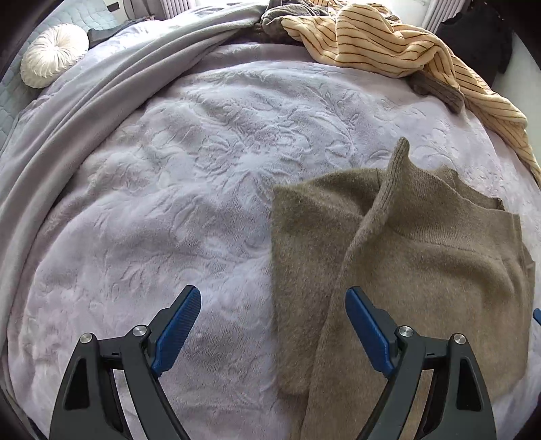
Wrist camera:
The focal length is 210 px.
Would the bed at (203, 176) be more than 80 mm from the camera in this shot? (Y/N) Y
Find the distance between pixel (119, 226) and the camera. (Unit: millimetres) Looks like 161 mm.
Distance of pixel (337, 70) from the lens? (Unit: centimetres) The camera is 24.9 cm from pixel (337, 70).
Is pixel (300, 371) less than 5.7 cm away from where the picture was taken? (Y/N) N
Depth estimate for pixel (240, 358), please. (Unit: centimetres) Around 12.7 cm.
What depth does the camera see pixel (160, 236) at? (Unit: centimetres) About 15.9 cm.
